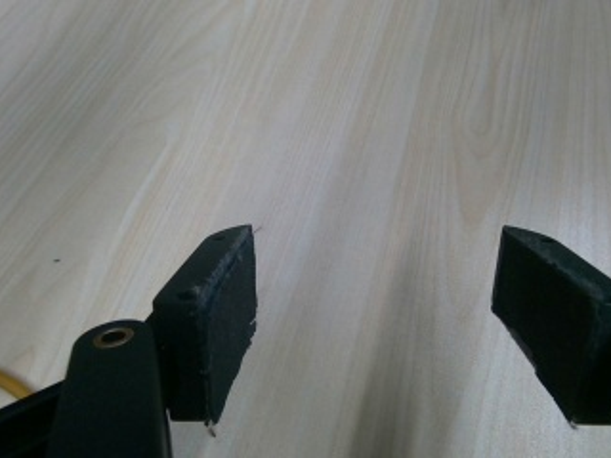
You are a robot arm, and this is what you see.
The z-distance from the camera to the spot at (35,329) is 7.4 inches.
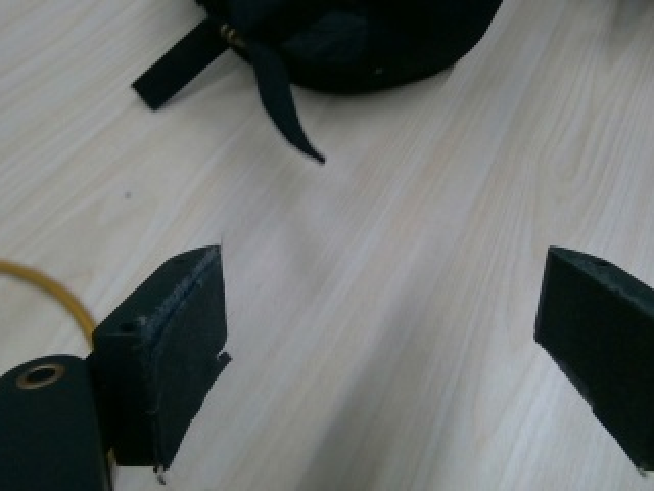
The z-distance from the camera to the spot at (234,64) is 10.1 inches.
